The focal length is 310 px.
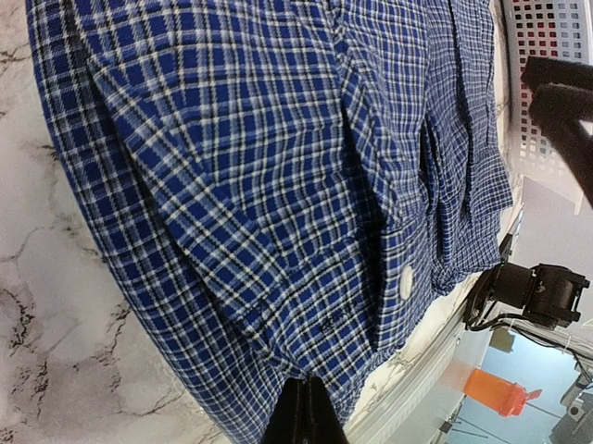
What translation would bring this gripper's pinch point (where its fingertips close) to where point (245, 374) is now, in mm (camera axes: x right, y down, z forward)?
(-23, 3, 16)

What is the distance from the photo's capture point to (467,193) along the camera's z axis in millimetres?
200

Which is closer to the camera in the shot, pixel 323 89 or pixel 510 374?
pixel 323 89

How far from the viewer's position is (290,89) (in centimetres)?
8.4

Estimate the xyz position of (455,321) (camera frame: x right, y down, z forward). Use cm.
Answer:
(18.5, 11.3, 33.6)

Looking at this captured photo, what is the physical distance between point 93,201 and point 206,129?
0.108 ft

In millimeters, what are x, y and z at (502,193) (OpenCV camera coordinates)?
(167, -29, 224)

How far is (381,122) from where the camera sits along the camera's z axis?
0.101 m

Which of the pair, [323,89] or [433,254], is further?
[433,254]

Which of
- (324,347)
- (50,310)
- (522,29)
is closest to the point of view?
(50,310)

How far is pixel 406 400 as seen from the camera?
11.67 inches

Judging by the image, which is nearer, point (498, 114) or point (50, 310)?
point (50, 310)

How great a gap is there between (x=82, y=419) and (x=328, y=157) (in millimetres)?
128

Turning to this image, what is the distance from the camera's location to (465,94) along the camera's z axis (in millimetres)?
172

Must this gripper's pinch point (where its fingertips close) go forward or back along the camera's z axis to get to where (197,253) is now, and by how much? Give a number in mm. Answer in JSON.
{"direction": "back", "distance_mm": 18}

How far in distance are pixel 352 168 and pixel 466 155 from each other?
121mm

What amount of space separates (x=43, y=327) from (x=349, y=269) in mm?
102

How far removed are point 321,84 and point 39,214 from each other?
0.090 m

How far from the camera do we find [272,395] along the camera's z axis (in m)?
0.125

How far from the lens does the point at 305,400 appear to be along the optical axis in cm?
7.7

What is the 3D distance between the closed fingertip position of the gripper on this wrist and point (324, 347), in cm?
1.7

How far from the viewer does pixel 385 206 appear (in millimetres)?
104

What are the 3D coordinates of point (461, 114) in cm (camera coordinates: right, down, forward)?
(10.7, -7.6, 18.1)

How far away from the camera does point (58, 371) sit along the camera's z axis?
7.1 centimetres

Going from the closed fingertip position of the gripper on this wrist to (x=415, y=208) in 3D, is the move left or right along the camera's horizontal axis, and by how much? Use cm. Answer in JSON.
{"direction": "right", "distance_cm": 4.9}

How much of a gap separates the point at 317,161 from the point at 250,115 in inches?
1.07

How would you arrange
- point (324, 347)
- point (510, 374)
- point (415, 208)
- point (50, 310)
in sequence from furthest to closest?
point (510, 374) > point (415, 208) > point (324, 347) > point (50, 310)
